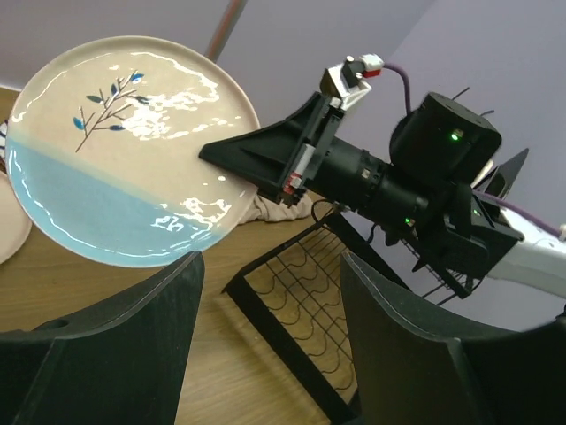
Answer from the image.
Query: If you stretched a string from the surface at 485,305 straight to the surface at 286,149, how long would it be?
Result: They're about 743mm apart.
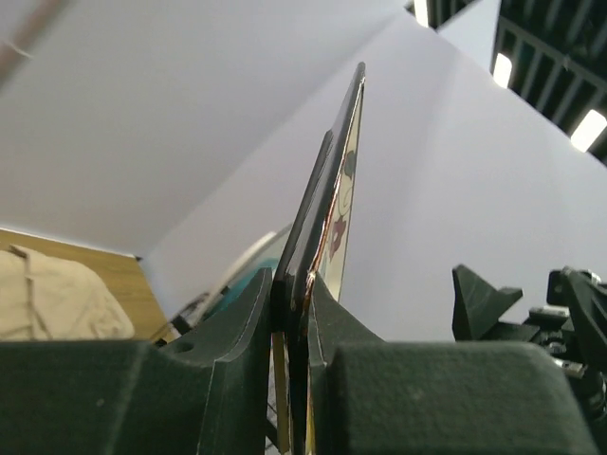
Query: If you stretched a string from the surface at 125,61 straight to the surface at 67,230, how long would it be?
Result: They're about 402mm apart.
